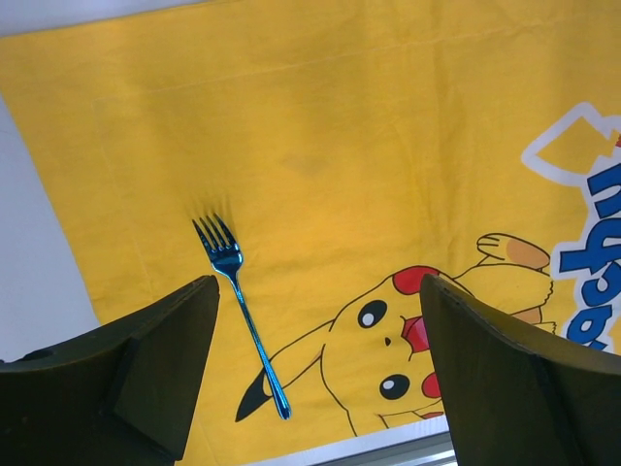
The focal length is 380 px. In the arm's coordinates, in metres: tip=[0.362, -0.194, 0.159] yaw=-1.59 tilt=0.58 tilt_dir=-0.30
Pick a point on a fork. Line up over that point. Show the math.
Fork: pixel (225, 256)
Where the gripper would land: (286, 201)
Gap right in the image ≈ -0.048 m
Gap up in the image ≈ -0.041 m
Image right, in the arm's axes = (cos(yaw), sin(yaw)) = (cos(-1.59), sin(-1.59)) = (-0.019, -1.000)
Image up, in the arm's axes = (-sin(yaw), cos(yaw)) = (1.000, -0.019)
Move = gap right × image right + gap up × image up = -0.048 × (-0.019, -1.000) + (-0.041) × (1.000, -0.019) = (-0.040, 0.049) m
Goal = tip + move = (0.362, -0.194) + (-0.040, 0.049) = (0.322, -0.145) m
Distance to move = √((-0.040)² + 0.049²) = 0.063 m
Lined up before moving (within 0.02 m)? 0.063 ≥ 0.02, so no
